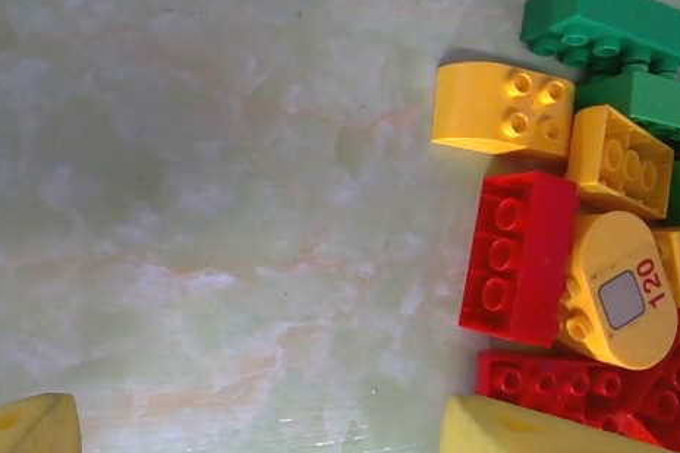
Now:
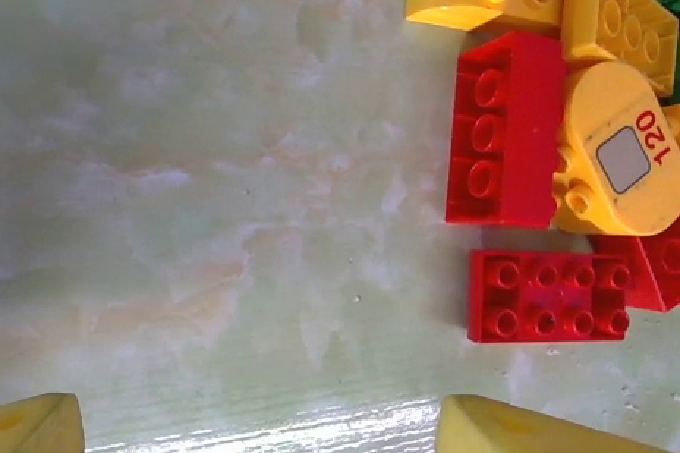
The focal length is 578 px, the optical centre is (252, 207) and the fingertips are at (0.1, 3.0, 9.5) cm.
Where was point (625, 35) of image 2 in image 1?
[624, 169]
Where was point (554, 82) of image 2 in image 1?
[566, 221]
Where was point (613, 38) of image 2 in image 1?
[614, 173]
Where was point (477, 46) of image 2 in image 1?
[499, 175]
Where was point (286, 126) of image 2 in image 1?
[321, 236]
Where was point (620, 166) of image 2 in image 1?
[618, 305]
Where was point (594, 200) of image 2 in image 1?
[591, 331]
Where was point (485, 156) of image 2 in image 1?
[500, 274]
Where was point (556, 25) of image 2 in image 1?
[564, 156]
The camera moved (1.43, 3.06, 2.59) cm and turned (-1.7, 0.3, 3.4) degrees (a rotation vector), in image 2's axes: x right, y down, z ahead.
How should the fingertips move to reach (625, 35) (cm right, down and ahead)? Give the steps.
Match in image 1: (624, 169)
Lens distortion: small
Without the rotation = (624, 169) rotated by (1.7, -0.3, -3.4) degrees = (617, 130)
Disparity in y = 130 − 35 = 95 px
Pixels from centre = 130 − 207 = -77 px
Depth = (focal length × move down − pixels from centre × move ahead) / disparity = (578 × 3.06 − (-77) × 2.59) / 95 = (1768.68 − (-199.43)) / 95 = 1968.11 / 95 = 20.7 cm
Right of the camera = (x − centre x) × depth / focal length = (625 − 252) × 20.7 / 578 = 13.4 cm
Down from the camera = (y − centre y) × depth / focal length = (35 − 207) × 20.7 / 578 = -6.2 cm
Offset = (right, down, depth) − fingertips = (13.4, -6.2, 20.7) − (0.1, 3.0, 9.5) = (13.3, -9.2, 11.2) cm
Would the fingertips close on that exact spot? no
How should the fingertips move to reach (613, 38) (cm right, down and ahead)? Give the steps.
Match in image 1: (614, 173)
Lens distortion: small
Without the rotation = (614, 173) rotated by (1.7, -0.3, -3.4) degrees = (608, 135)
Disparity in y = 135 − 38 = 97 px
Pixels from centre = 135 − 207 = -72 px
Depth = (focal length × move down − pixels from centre × move ahead) / disparity = (578 × 3.06 − (-72) × 2.59) / 97 = (1768.68 − (-186.48)) / 97 = 1955.16 / 97 = 20.2 cm
Right of the camera ≈ 12.8 cm
Down from the camera ≈ -6.0 cm
Offset = (right, down, depth) − fingertips = (12.8, -6.0, 20.2) − (0.1, 3.0, 9.5) = (12.7, -9.0, 10.7) cm
Would the fingertips close on that exact spot? no
